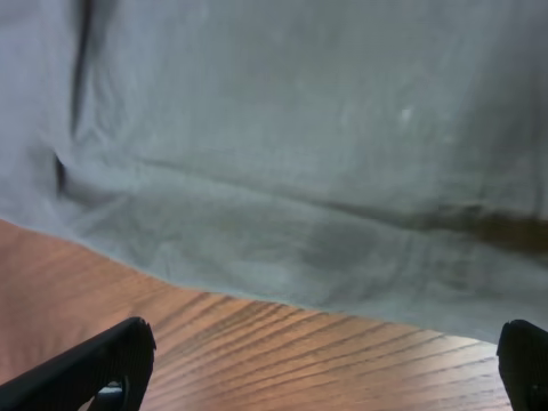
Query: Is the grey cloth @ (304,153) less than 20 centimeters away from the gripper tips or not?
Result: yes
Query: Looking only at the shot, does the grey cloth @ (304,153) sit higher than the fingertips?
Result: yes
